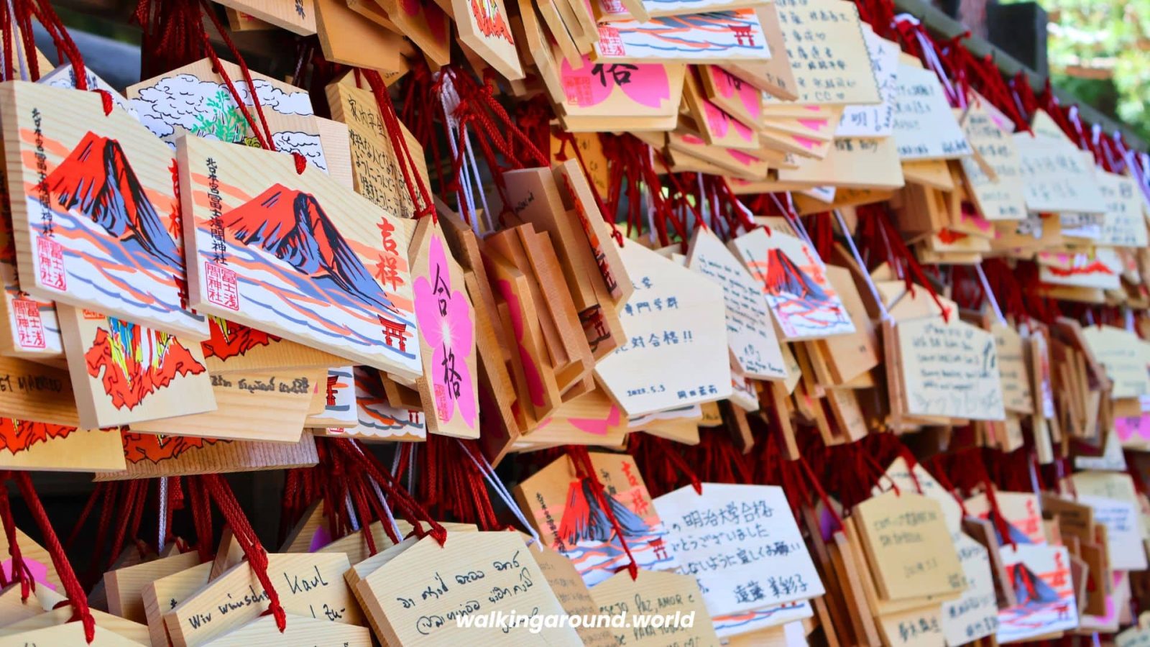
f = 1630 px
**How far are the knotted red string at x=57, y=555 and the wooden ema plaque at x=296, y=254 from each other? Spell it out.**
Seventeen centimetres.

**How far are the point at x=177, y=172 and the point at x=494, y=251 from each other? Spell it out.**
Twenty-six centimetres.

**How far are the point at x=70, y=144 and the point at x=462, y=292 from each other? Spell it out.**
Twenty-seven centimetres.

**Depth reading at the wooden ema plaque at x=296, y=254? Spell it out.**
Seventy-five centimetres.

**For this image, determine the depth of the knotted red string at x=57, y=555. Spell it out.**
Seventy-three centimetres.

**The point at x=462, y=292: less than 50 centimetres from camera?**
Nope.

